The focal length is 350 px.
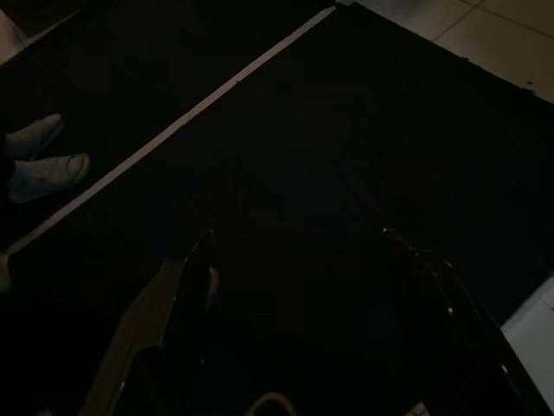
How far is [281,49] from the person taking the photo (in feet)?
3.596

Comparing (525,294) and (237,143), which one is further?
(237,143)

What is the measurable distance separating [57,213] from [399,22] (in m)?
1.134

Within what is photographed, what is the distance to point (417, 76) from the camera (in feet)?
3.082

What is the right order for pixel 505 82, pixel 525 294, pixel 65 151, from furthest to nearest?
pixel 65 151 → pixel 505 82 → pixel 525 294

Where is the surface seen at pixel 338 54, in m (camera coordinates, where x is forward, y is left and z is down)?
(1.033, -0.175, -0.444)

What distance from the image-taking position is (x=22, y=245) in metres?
0.981

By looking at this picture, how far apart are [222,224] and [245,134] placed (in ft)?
0.871

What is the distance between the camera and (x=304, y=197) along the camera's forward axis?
856 millimetres

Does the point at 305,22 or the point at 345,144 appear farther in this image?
the point at 305,22

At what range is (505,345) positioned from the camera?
6.8cm

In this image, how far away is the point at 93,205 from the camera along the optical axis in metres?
0.988

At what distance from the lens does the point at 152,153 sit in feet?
3.350

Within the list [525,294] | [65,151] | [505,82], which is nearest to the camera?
[525,294]

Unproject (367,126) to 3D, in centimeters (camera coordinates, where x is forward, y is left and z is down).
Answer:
(90.3, -22.5, -20.2)

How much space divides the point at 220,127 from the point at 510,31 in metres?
0.826

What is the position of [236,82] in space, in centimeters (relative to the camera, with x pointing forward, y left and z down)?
(107.3, 12.7, -37.4)

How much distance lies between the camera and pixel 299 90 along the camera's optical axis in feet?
3.290

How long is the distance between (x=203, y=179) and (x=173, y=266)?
874mm

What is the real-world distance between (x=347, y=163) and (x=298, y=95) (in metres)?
0.265

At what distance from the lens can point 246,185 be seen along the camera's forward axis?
0.902 metres

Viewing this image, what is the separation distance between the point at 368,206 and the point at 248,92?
501 mm
